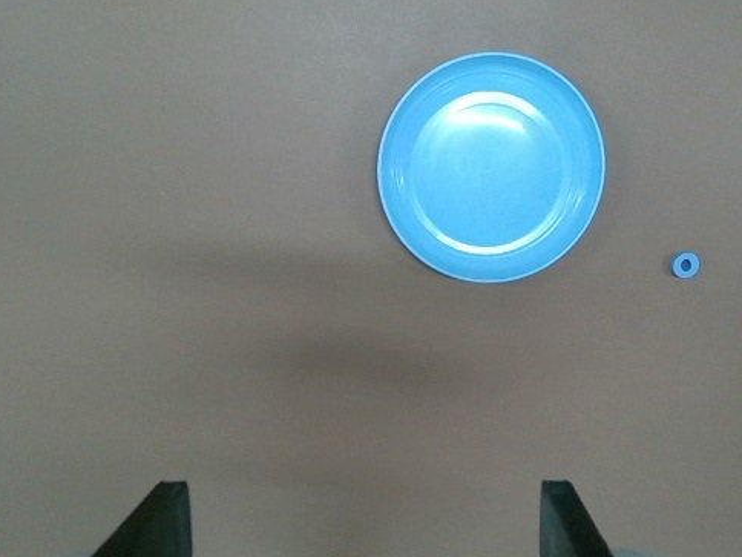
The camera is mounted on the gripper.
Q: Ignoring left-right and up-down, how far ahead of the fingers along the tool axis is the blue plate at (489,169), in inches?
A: 14.9 in.
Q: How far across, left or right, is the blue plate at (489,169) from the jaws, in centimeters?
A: Right 8.5 cm.
